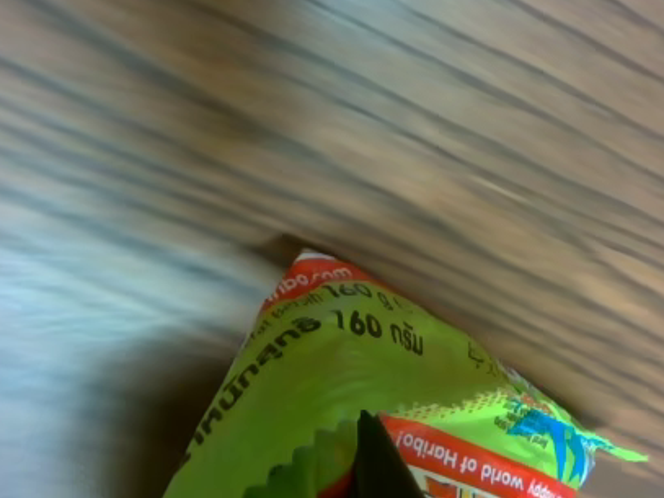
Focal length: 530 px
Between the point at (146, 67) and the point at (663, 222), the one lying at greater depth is the point at (663, 222).
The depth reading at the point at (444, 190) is 10.8 cm.
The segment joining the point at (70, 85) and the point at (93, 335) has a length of 5.0 cm.
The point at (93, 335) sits 10.8 cm from the camera.
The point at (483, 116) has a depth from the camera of 10.2 cm.
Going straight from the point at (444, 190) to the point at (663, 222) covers 5.5 cm.
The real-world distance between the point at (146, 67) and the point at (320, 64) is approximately 3.0 cm.
